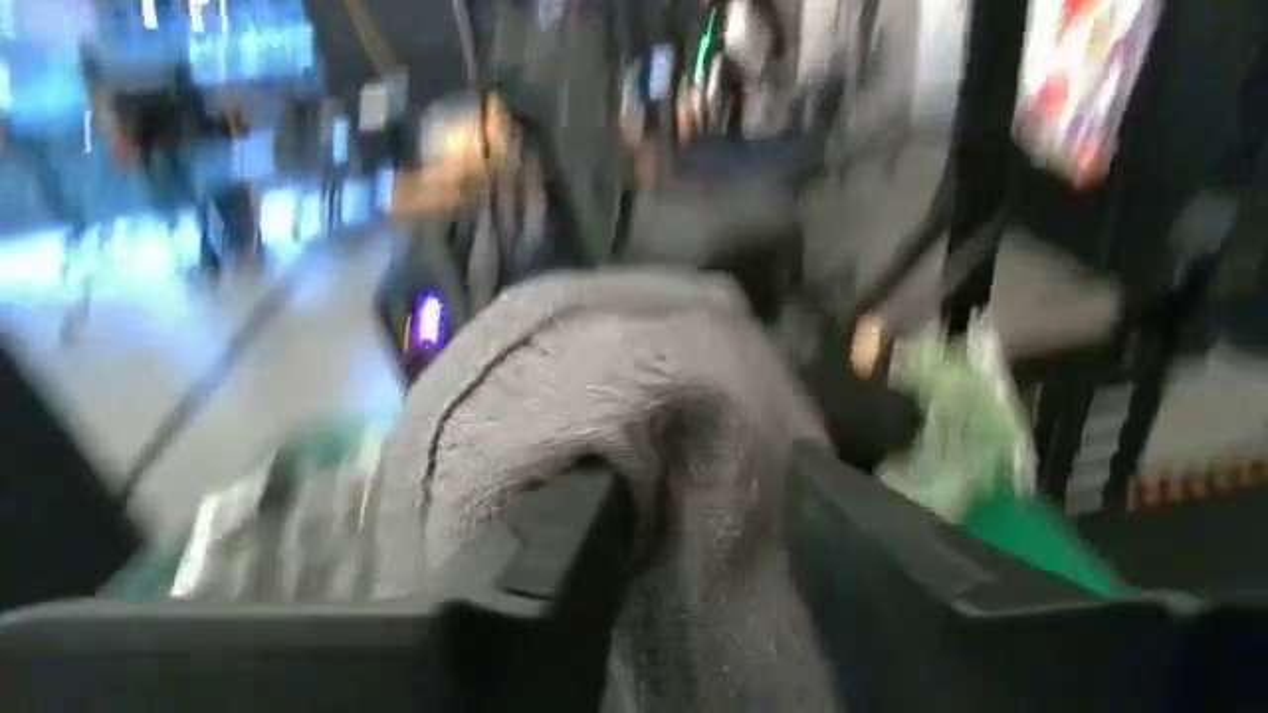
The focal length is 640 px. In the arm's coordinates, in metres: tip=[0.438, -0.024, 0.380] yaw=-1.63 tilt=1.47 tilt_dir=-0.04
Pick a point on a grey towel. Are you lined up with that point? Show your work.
Grey towel: pixel (654, 377)
Going straight down, the gripper lands at: (703, 503)
Error right in the image ≈ -0.005 m
Error up in the image ≈ 0.005 m
Image right, in the arm's axes = (cos(yaw), sin(yaw)) = (cos(-1.63), sin(-1.63)) = (-0.059, -0.998)
Image up, in the arm's axes = (-sin(yaw), cos(yaw)) = (0.998, -0.059)
Move = error right * image right + error up * image up = -0.005 * (-0.059, -0.998) + 0.005 * (0.998, -0.059) = (0.005, 0.005) m
Goal = tip + move = (0.438, -0.024) + (0.005, 0.005) = (0.443, -0.019) m
Distance to move = sqrt(0.005^2 + 0.005^2) = 0.007 m
Lined up (within 0.02 m)? 0.007 < 0.02, so yes
